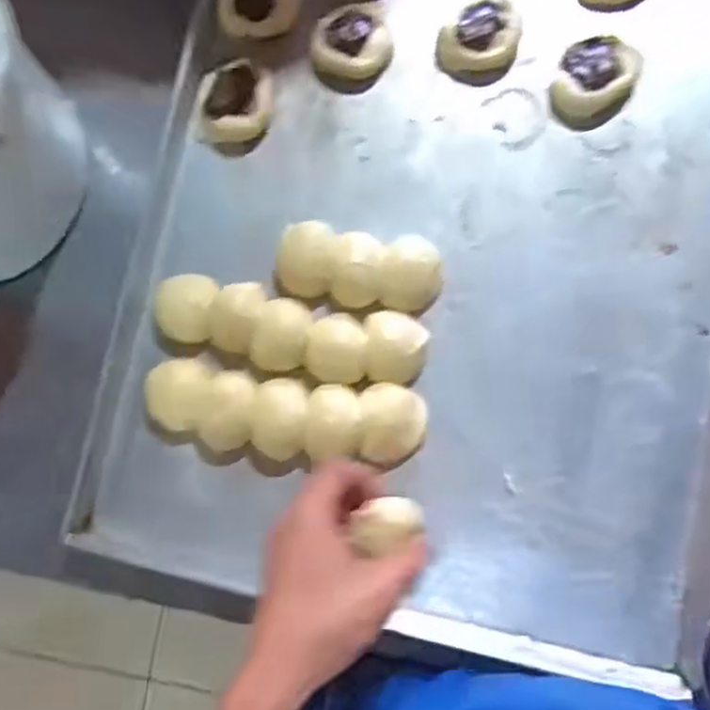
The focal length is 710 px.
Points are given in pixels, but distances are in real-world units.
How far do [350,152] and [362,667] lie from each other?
391mm

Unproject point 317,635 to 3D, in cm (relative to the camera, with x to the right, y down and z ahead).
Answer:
(-1.9, 14.0, 35.6)

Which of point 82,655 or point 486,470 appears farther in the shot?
point 82,655

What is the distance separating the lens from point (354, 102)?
564 mm

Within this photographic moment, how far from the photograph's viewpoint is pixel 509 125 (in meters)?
0.550

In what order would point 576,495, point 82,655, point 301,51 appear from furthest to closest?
point 82,655 → point 301,51 → point 576,495

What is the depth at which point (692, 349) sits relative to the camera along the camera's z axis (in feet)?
1.678

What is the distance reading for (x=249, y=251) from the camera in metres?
0.560

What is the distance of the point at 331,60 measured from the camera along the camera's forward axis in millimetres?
559

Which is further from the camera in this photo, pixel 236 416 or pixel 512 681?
pixel 236 416

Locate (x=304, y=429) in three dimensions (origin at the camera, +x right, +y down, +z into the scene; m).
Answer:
(-0.036, 0.053, 0.508)

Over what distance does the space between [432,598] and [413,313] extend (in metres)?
0.206

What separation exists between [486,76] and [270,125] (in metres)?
0.175

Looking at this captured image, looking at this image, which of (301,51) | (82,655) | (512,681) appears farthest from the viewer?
(82,655)

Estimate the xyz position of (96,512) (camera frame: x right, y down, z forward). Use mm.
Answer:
(-194, 118, 534)

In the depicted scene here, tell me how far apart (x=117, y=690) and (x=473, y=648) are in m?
1.309

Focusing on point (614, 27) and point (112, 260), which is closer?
point (614, 27)

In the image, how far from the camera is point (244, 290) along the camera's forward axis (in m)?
0.536

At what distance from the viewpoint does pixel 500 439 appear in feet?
1.686

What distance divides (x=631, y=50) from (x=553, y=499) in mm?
342

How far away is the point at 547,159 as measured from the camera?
1.792 feet

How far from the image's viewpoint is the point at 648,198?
0.530m

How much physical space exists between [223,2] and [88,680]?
1447 millimetres
